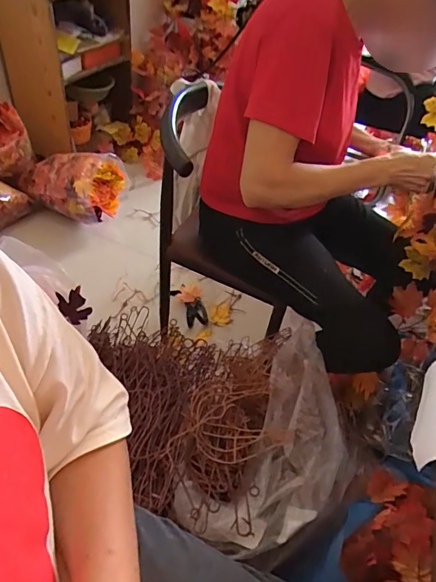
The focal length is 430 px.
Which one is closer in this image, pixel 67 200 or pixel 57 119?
pixel 67 200

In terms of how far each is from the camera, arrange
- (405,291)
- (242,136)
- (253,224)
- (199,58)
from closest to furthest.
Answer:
1. (242,136)
2. (253,224)
3. (405,291)
4. (199,58)

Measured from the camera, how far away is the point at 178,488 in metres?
0.824

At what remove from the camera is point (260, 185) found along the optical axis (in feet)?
2.413

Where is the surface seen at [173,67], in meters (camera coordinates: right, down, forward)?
(-0.237, -1.186, 2.276)

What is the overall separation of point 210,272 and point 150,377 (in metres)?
0.294

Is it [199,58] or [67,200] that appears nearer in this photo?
[67,200]

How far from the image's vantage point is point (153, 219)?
1.918m

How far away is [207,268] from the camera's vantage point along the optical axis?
3.488 ft

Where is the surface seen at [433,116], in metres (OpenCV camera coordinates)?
(0.565, -0.458, 1.126)

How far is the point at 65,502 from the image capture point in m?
0.309

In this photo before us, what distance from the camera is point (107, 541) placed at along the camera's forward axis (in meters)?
0.291

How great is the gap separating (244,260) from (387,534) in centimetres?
62.1

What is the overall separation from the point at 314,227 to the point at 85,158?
107.2 centimetres

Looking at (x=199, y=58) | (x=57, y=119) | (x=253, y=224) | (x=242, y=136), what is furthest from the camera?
(x=199, y=58)

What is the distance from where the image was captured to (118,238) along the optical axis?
1.823m

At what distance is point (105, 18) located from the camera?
200.8 centimetres

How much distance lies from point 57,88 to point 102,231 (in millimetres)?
654

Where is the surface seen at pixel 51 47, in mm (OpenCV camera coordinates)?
(-685, -1000, 1764)

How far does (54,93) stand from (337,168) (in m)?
1.601

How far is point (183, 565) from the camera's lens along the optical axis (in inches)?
19.67

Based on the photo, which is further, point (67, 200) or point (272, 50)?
point (67, 200)

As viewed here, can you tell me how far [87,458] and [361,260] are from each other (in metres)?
0.935
